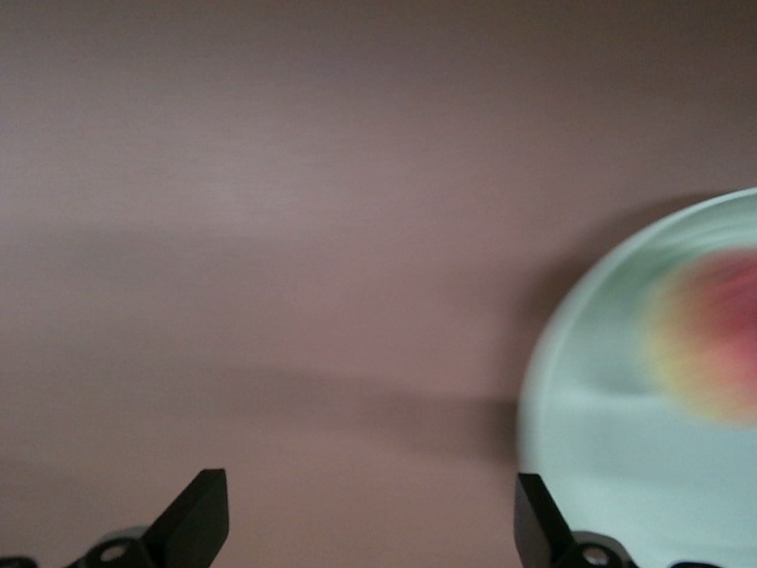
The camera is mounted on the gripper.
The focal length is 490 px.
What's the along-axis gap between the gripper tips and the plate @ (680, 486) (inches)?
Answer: 3.3
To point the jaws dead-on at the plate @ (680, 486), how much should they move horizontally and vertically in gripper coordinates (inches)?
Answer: 6.1 right, then 1.7 down
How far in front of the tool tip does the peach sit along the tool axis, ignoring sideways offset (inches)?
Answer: 3.0
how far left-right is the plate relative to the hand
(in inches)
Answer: 6.1 right
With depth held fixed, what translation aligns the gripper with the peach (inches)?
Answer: 6.6 right, then 1.7 up
